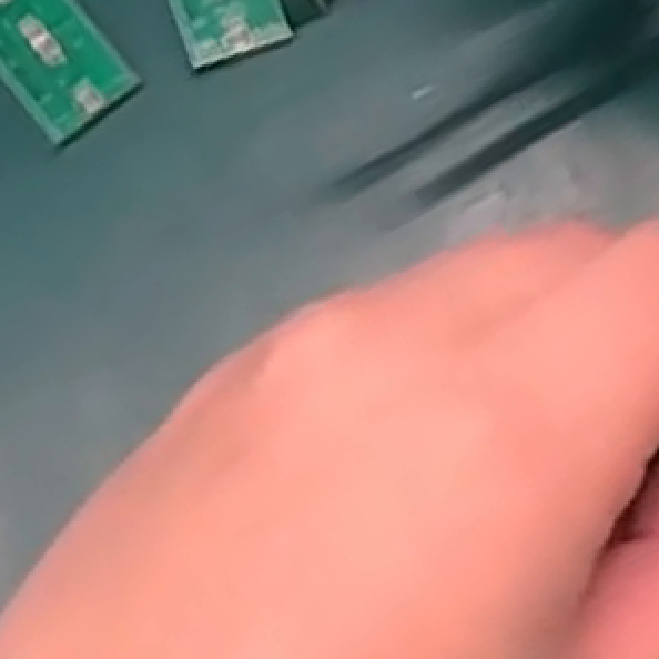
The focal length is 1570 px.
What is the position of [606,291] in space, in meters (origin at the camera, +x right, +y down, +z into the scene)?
(0.031, -0.004, 0.177)

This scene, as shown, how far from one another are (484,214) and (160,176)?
0.05 meters

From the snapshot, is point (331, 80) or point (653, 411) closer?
point (653, 411)

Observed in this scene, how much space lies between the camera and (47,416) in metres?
0.25

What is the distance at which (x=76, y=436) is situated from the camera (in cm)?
25.0

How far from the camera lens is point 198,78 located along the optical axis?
0.26 meters

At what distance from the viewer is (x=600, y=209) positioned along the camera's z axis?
0.25 meters

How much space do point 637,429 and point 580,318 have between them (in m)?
0.01

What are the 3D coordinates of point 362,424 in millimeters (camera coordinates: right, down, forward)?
(4, 10, 167)

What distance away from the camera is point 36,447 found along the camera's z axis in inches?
9.82

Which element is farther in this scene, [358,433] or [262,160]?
[262,160]

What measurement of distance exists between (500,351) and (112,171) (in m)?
0.11

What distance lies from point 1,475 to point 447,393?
0.11 metres

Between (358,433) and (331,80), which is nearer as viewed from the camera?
(358,433)

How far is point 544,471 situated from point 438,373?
1.5 cm

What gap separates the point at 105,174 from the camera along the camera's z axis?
25.7 cm

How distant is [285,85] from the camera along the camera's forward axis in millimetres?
261

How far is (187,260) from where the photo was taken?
0.26 metres

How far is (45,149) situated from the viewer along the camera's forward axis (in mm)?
257

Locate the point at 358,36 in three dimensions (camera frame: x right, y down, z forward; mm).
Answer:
(5, -50, 265)
